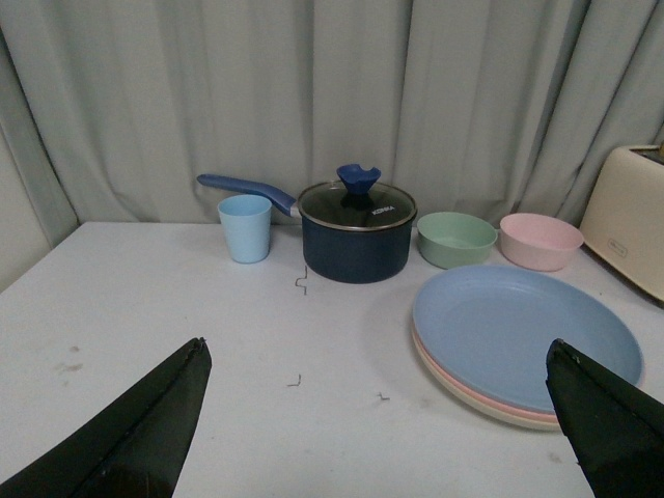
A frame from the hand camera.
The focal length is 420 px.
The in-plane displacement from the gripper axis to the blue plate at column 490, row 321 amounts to 7 in right and 10 in down.
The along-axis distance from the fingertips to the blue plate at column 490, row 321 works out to 12 in.
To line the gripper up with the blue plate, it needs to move 7 in right.
